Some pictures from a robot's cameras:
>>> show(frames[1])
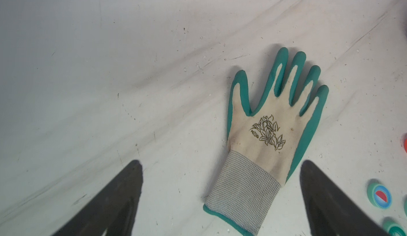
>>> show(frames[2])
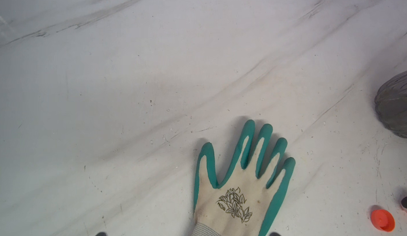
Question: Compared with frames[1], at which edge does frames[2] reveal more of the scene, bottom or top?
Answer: top

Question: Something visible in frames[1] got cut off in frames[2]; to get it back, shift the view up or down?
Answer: down

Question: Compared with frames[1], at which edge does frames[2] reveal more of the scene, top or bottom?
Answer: top

